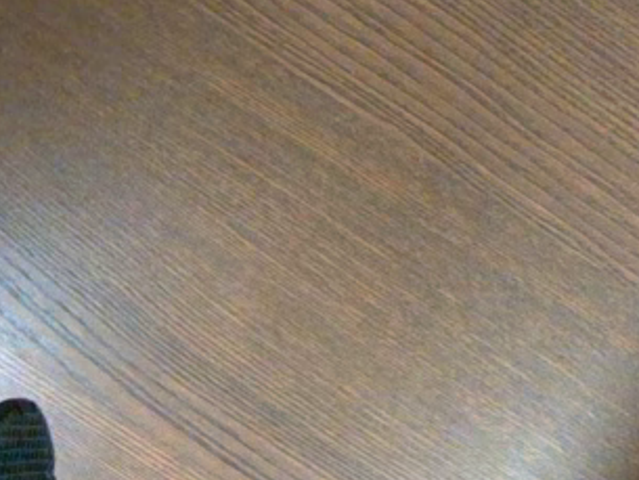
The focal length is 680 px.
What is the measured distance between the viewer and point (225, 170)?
29.6 centimetres

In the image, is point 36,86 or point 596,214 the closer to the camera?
point 596,214

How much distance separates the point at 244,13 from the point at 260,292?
0.12 m

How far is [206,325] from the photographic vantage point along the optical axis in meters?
0.31

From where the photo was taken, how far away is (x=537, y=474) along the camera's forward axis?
0.29m

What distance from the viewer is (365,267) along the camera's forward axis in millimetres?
292

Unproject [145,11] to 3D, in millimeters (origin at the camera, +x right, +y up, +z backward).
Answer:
(-73, 97, -290)

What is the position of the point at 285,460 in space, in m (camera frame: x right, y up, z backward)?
(-0.014, -0.097, -0.313)

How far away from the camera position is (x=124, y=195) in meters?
0.31

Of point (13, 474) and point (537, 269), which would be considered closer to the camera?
point (13, 474)

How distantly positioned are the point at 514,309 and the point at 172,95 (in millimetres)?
171

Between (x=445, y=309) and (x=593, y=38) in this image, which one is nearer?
(x=593, y=38)

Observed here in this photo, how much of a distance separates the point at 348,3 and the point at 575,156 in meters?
0.11

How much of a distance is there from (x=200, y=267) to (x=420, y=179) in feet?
0.34

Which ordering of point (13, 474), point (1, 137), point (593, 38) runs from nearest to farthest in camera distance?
point (13, 474) < point (593, 38) < point (1, 137)

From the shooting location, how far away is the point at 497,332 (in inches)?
11.30

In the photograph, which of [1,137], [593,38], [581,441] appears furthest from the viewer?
[1,137]

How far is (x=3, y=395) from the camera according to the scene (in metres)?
0.33

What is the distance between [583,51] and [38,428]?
24.0 centimetres

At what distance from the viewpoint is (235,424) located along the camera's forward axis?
12.39 inches

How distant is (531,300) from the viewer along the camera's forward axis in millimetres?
282

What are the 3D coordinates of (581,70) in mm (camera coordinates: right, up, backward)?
(106, 69, -263)

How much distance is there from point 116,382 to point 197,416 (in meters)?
0.04
